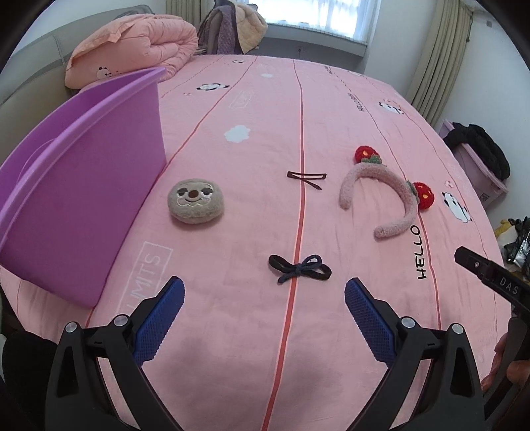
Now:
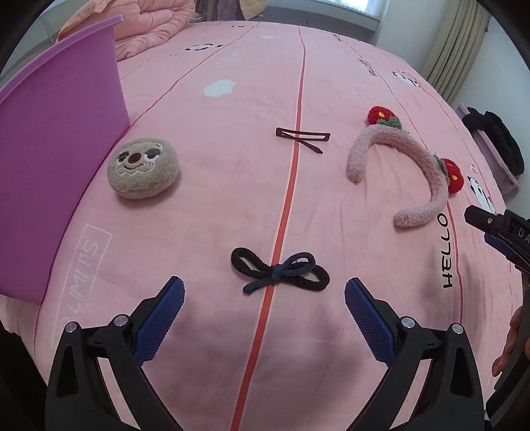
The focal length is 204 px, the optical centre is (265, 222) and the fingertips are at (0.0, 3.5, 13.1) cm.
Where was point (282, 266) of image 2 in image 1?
[301, 264]
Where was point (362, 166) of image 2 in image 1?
[349, 198]
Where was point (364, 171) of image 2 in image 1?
[351, 201]
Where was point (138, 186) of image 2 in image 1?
[198, 214]
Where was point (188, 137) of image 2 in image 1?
[222, 177]
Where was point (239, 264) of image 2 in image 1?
[274, 264]
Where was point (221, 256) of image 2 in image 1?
[260, 261]
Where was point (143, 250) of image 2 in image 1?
[202, 260]
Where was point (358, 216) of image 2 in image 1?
[348, 232]
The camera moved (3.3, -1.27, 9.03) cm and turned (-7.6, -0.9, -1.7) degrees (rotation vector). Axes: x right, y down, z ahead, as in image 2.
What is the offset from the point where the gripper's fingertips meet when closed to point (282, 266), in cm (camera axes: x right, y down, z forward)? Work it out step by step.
Same point in image 1: (301, 264)
Lens distortion: small
Corrected for the turn = (301, 264) rotated by (7.6, 0.9, 1.7) degrees = (303, 238)
Parallax in y = 238 - 266 = -28 px
Pixels from centre = 238 - 222 = 16 px
Depth = (focal length * move down - pixels from centre * move ahead) / parallax = (204 * (-1.27) - 16 * 9.03) / (-28) = (-259.08 - 144.48) / (-28) = -403.56 / (-28) = 14.4 cm
Right of the camera = (x - centre x) * depth / focal length = (282 - 265) * 14.4 / 204 = 1.2 cm
Down from the camera = (y - centre y) * depth / focal length = (266 - 222) * 14.4 / 204 = 3.1 cm
From the fingertips = (right, down, depth) - fingertips = (1.2, 3.1, 14.4) - (0.0, 3.5, 13.1) = (1.2, -0.4, 1.3) cm
Would closing now pinch that exact spot? maybe
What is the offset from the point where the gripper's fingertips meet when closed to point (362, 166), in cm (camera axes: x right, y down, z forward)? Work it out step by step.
Same point in image 1: (349, 198)
Lens distortion: too large to triangulate
Estimated depth ≈ 20.0 cm
Right of the camera ≈ 10.6 cm
Down from the camera ≈ -6.1 cm
From the fingertips = (right, down, depth) - fingertips = (10.6, -6.1, 20.0) - (0.0, 3.5, 13.1) = (10.6, -9.6, 6.9) cm
Would closing now pinch that exact spot? no
